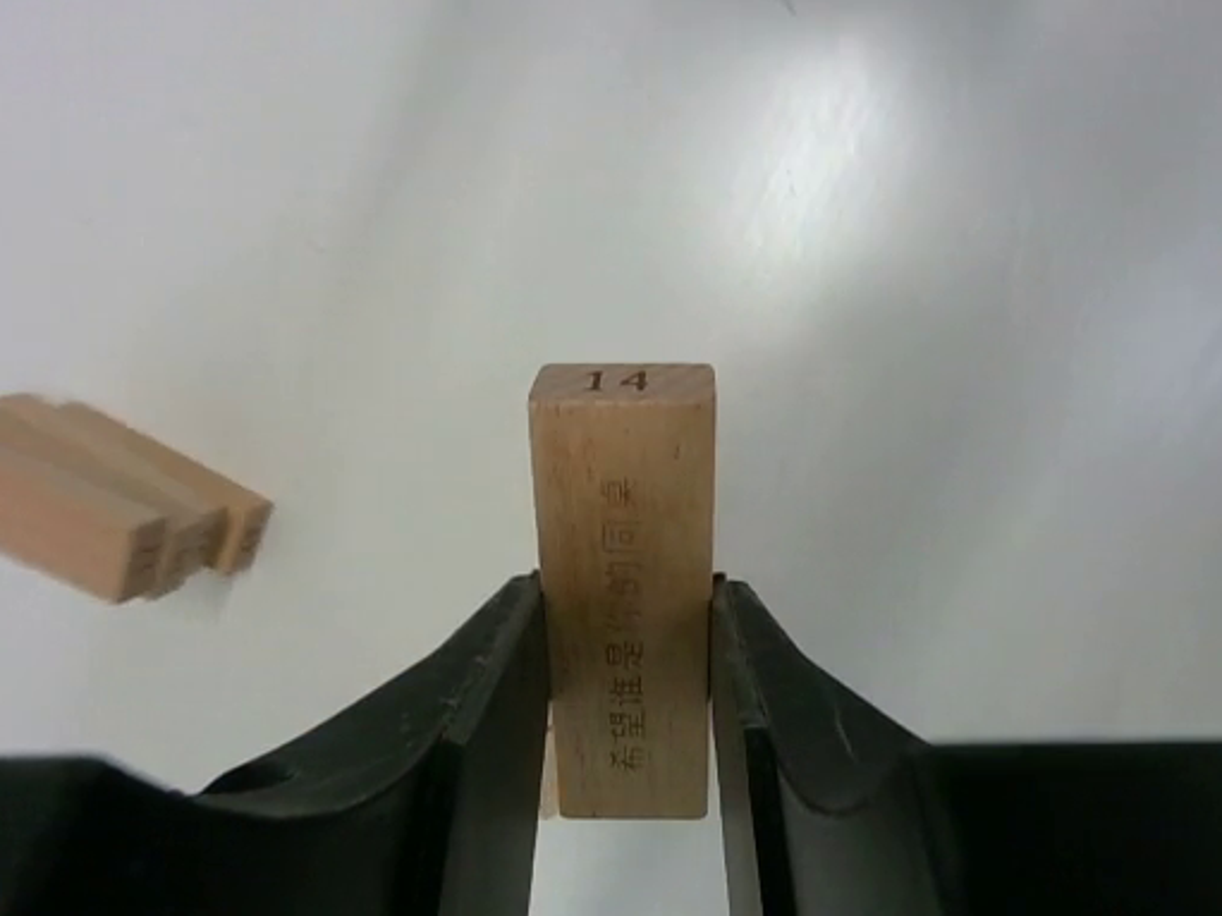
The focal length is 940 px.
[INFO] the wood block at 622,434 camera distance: 0.121 meters
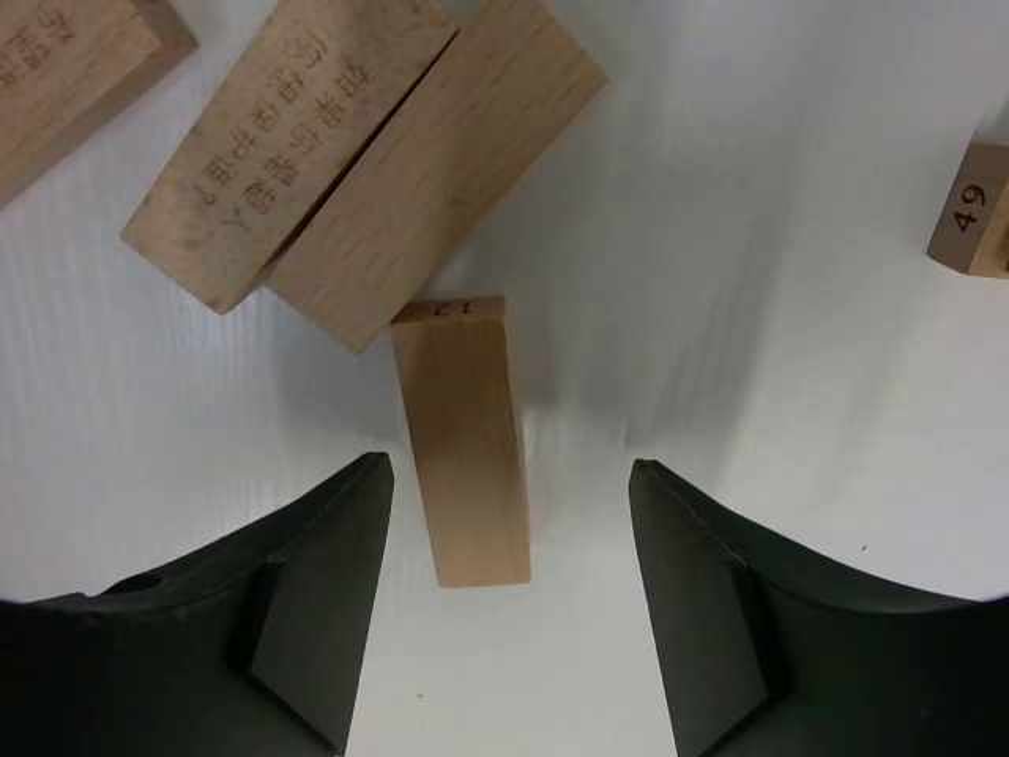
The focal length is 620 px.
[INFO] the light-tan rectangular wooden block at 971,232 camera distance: 0.123 meters
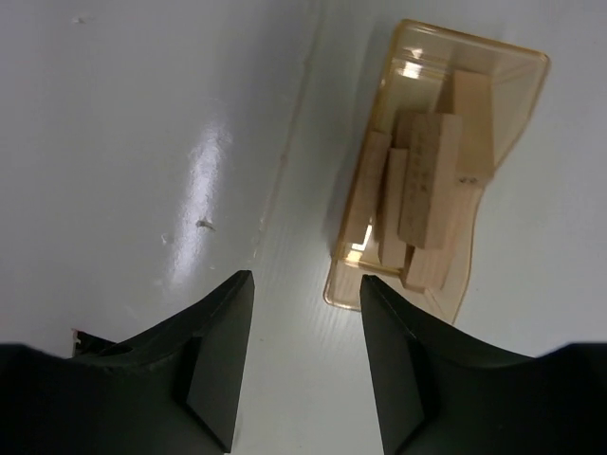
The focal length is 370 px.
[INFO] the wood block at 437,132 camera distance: 0.196 meters
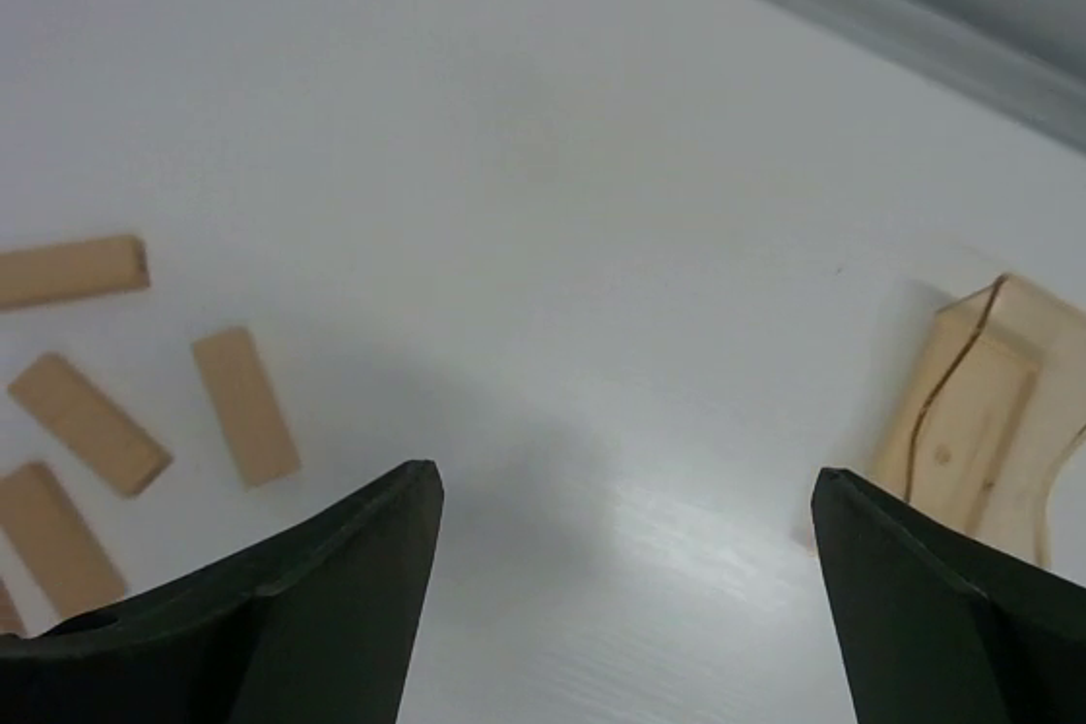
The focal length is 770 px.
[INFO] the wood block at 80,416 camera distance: 0.365 meters
